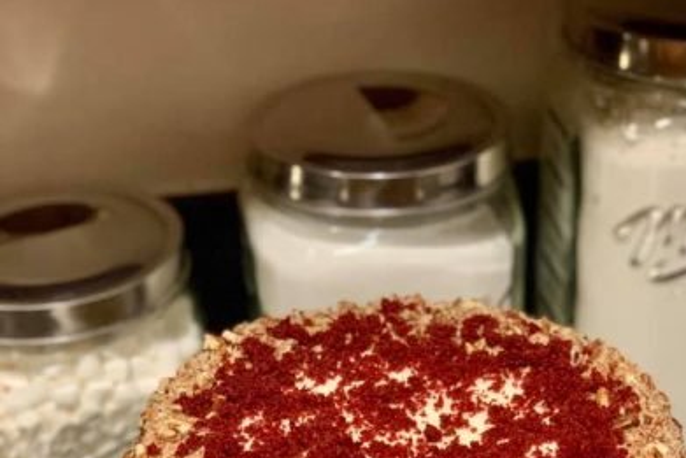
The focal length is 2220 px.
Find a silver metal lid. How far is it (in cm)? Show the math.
Location: (378, 144)
Endpoints: (251, 148), (504, 139)
Span in the image = sqrt((504 - 251)**2 + (148 - 139)**2) = 253 px
Actual span ~ 12.4 cm
Distance = focal length * actual span / span in the image = 2220 * 12.4 / 253 = 108.8 cm
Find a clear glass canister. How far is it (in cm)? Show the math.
Location: (381, 193)
Endpoints: (241, 193), (514, 193)
Span in the image = 514 - 241 = 273 px
Actual span ~ 13.5 cm
Distance = focal length * actual span / span in the image = 2220 * 13.5 / 273 = 109.8 cm
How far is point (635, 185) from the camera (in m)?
1.079
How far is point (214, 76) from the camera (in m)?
1.181
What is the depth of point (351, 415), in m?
0.928
